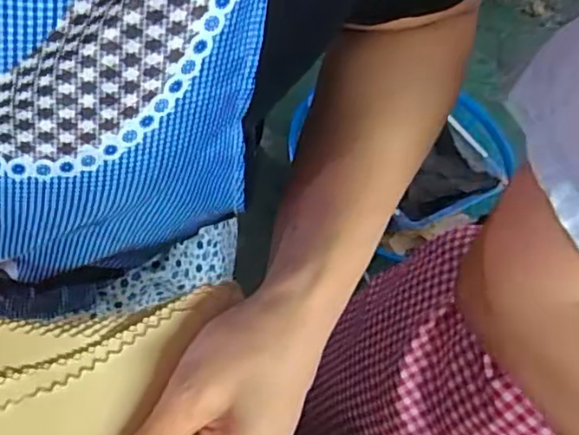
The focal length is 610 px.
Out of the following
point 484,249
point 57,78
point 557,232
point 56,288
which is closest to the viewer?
point 57,78

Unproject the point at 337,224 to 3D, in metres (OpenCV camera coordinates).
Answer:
(0.021, 0.003, 0.309)

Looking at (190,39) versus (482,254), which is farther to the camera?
(482,254)

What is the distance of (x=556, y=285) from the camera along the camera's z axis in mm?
307

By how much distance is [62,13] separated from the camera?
0.175m

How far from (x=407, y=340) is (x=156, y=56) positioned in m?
0.358

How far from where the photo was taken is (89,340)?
0.927 feet

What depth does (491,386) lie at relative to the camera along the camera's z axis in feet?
1.405

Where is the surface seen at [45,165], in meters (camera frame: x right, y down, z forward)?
(-0.094, -0.020, 0.222)

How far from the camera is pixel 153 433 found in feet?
0.880

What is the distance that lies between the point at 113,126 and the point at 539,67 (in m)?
0.215

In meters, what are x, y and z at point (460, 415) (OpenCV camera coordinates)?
(0.114, 0.136, 0.457)

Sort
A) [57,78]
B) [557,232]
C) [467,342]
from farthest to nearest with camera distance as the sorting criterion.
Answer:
1. [467,342]
2. [557,232]
3. [57,78]

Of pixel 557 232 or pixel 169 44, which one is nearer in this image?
pixel 169 44

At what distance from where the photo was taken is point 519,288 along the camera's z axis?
0.315 meters

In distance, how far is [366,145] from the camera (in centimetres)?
32.9

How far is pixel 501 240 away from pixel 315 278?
0.323ft

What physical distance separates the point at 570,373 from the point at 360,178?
12.8cm

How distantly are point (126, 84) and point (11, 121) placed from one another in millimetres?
44

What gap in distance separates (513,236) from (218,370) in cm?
15.6

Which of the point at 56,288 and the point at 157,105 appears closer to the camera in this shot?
the point at 157,105

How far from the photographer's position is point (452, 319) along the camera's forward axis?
482 mm

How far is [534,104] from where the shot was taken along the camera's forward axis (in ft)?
1.062
